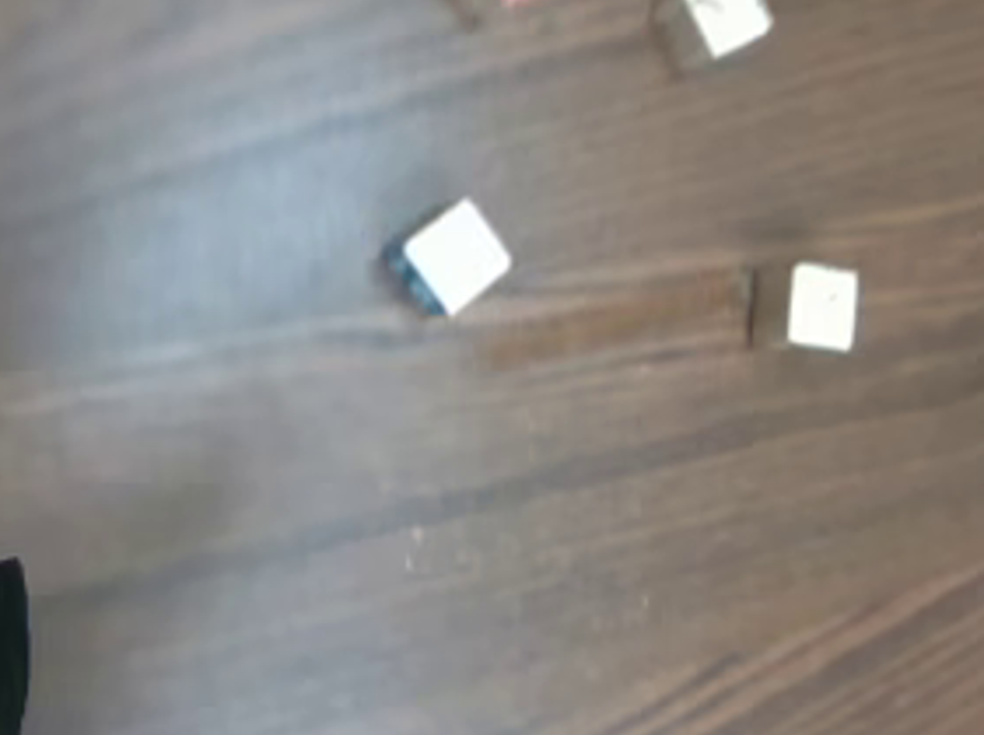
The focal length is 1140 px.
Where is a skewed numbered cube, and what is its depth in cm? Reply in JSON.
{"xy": [446, 257], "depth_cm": 40.8}
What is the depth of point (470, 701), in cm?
42.2
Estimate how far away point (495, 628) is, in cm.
42.9
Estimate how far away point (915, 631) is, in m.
0.497
